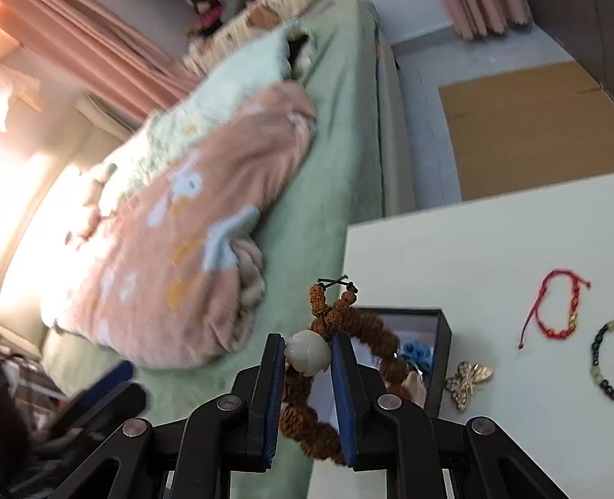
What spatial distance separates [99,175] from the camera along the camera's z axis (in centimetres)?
125.9

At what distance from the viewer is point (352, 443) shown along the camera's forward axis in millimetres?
66

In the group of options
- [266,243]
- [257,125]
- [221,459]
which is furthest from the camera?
[257,125]

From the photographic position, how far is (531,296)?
21.0cm

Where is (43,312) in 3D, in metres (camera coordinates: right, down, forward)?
(-1.464, 0.325, 1.239)

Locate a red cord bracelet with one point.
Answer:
(553, 306)

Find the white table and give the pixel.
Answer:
(569, 447)

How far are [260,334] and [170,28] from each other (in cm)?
228.7

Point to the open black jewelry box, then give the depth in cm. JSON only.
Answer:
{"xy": [442, 336], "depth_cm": 20.0}

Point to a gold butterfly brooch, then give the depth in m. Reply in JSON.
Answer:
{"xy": [469, 382], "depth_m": 0.208}

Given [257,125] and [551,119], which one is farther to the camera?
[551,119]

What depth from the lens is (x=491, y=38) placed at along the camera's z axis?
1065mm

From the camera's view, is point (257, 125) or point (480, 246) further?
point (257, 125)

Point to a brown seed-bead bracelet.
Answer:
(366, 326)

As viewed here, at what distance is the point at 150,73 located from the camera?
5.043 feet

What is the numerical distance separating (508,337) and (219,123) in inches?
31.67

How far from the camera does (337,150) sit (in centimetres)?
49.1

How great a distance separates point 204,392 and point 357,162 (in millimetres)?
408

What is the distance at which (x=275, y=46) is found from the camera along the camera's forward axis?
735 millimetres

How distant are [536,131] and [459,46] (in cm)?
78.1

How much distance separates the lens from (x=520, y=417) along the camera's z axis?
6.61 inches

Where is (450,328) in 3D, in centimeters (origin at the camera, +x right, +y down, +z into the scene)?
(12.4, 6.7, 24.4)
